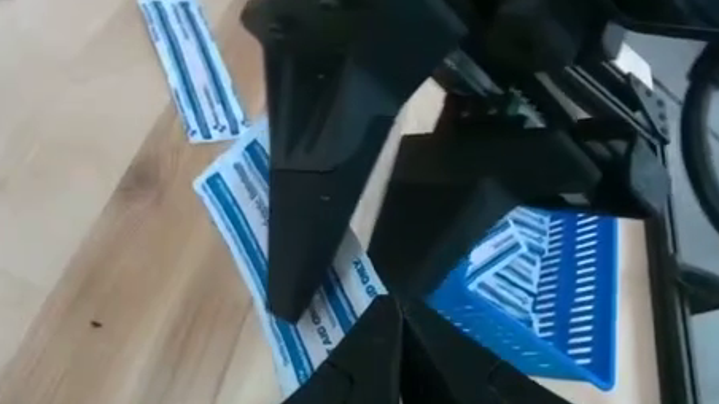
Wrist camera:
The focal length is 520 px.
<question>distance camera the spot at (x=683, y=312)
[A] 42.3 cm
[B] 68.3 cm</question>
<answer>[A]</answer>
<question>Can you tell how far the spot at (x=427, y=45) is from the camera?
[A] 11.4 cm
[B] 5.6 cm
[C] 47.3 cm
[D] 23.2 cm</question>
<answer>[A]</answer>
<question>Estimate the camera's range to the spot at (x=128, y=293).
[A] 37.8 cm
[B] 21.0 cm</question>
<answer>[B]</answer>
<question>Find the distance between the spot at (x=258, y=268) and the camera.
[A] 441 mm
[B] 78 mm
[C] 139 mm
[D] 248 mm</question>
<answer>[C]</answer>
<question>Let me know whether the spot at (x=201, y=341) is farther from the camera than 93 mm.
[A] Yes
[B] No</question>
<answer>[A]</answer>
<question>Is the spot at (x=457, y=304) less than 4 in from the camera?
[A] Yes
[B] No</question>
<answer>[B]</answer>
